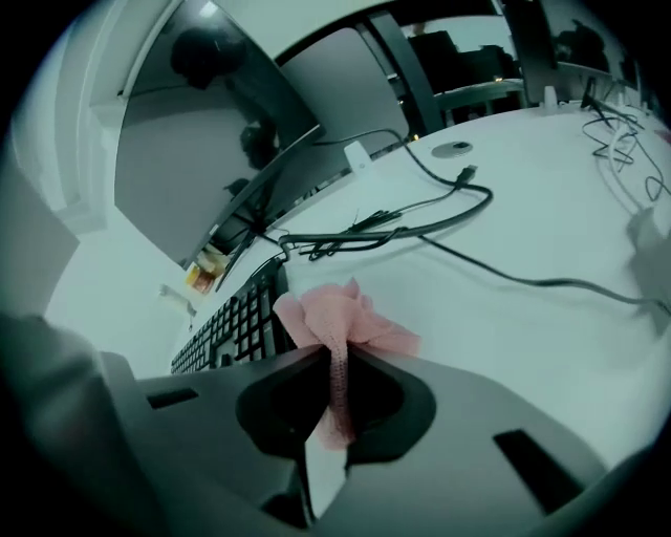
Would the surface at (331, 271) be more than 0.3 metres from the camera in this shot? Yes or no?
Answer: no
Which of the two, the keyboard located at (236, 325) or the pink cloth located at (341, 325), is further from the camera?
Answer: the keyboard
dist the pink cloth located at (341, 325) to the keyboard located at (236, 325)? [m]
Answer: 0.142 metres
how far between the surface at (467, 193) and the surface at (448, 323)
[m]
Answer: 0.136 metres
